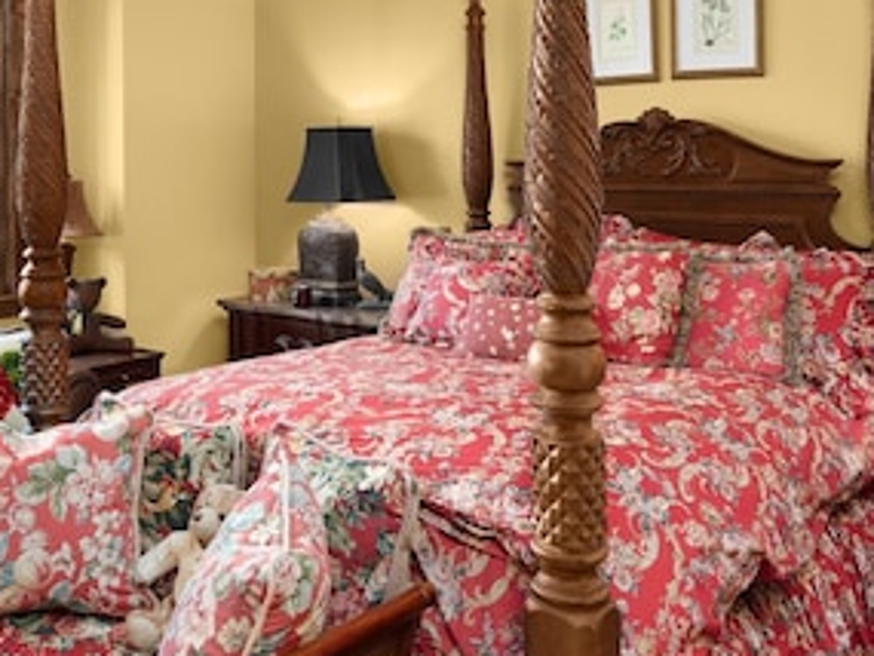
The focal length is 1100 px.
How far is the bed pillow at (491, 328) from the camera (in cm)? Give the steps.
Endpoints: (457, 328), (536, 328)
Real size ≈ 24.7 cm
Apparent size = 536 - 457 = 79 px
Distance = focal length * real size / apparent size = 1100 * 24.7 / 79 = 343.9 cm
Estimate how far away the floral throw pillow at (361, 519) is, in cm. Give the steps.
Endpoints: (303, 439), (342, 621)
Real size ≈ 34.7 cm
Apparent size = sqrt((342 - 303)^2 + (621 - 439)^2) = 186 px
Distance = focal length * real size / apparent size = 1100 * 34.7 / 186 = 205.2 cm
